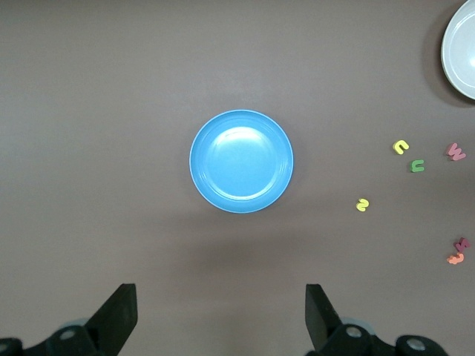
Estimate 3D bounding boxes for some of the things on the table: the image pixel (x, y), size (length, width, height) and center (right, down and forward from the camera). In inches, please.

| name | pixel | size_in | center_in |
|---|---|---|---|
| blue plate | [241, 161] | [7.6, 7.6, 0.8] | [0.3, -1.2, 22.0] |

